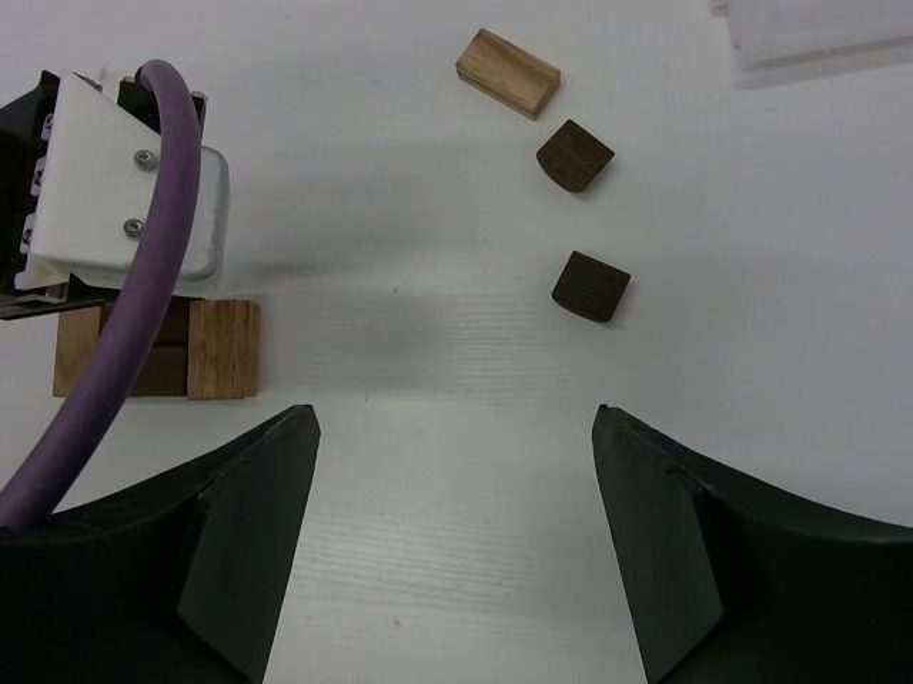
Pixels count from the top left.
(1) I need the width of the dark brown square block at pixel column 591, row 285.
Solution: That'd be about 1.4 inches.
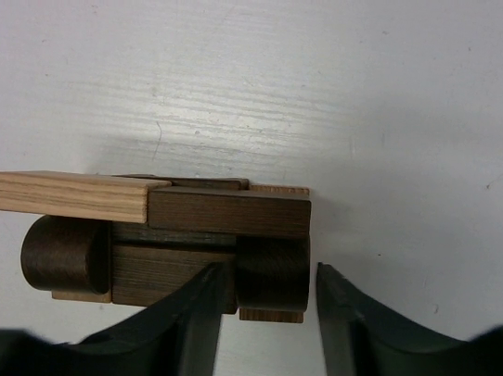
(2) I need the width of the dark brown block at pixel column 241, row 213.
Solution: That'd be about 0.6 inches.
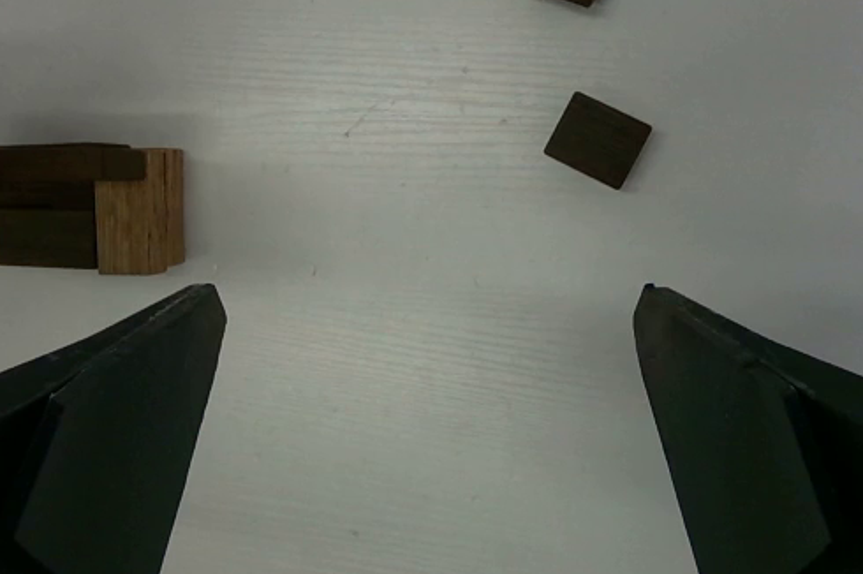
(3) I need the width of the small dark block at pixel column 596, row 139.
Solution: That'd be about 1.4 inches.
